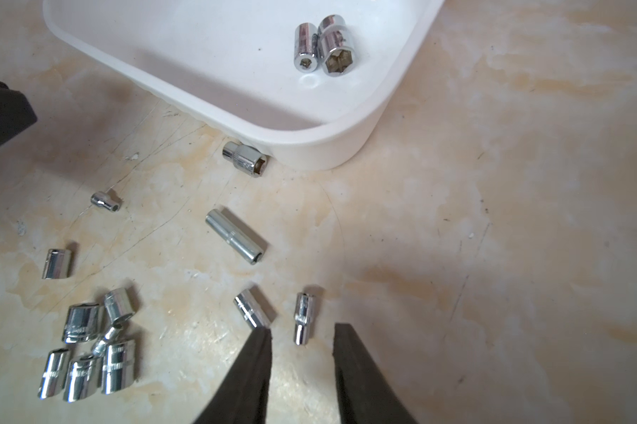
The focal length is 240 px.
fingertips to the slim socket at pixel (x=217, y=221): 56 mm to the left / 8 mm up / 79 mm forward
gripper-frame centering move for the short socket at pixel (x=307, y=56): 5 mm to the right / 103 mm up
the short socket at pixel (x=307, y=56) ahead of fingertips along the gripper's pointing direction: 137 mm
